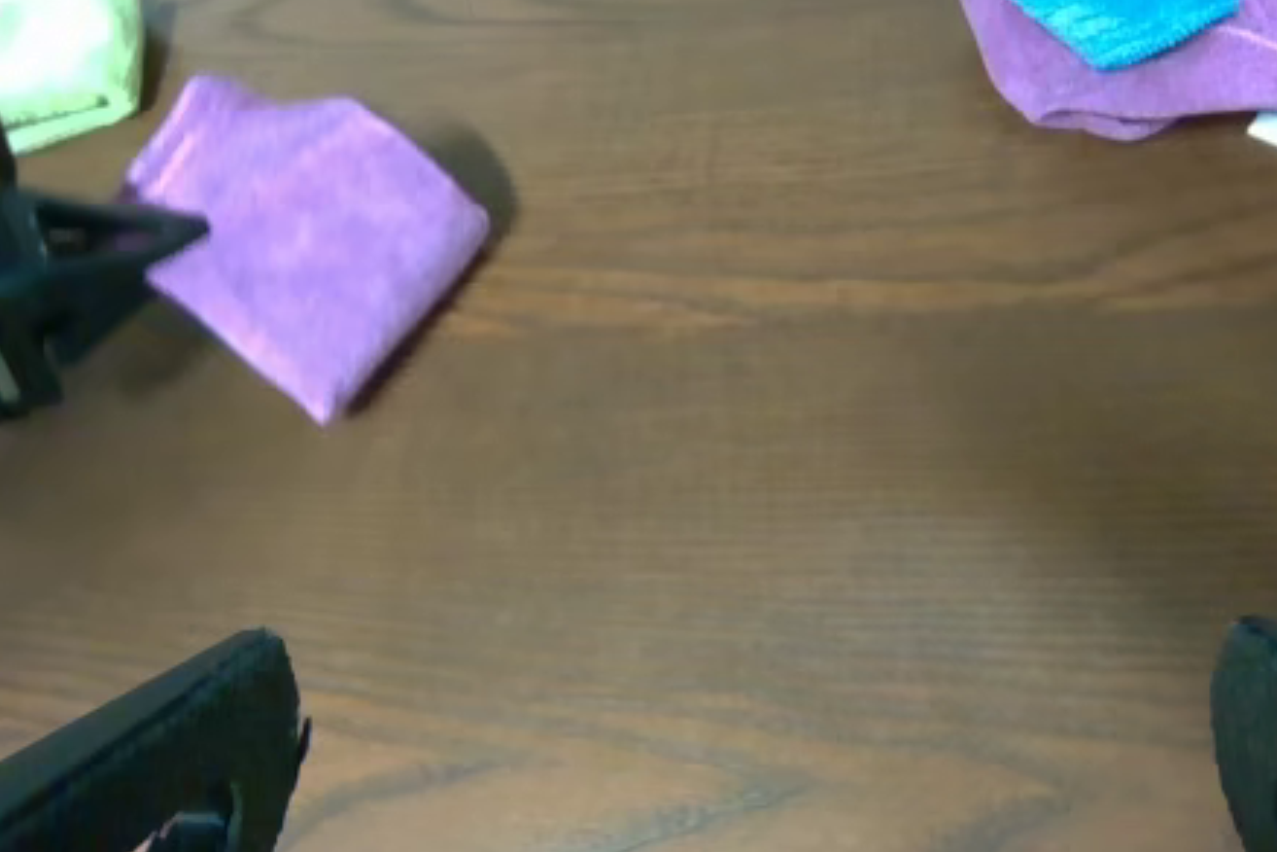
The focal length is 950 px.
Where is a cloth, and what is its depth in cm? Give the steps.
Position in the image: (345, 240)
Endpoints: (206, 321), (376, 117)
Span in the image = sqrt((376 - 206)**2 + (321 - 117)**2) = 266 px
Actual span ~ 11.9 cm
Distance from the camera = focal length * actual span / span in the image = 950 * 11.9 / 266 = 42.5 cm
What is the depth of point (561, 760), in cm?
32.9
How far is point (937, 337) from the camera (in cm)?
38.5
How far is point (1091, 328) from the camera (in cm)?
37.3
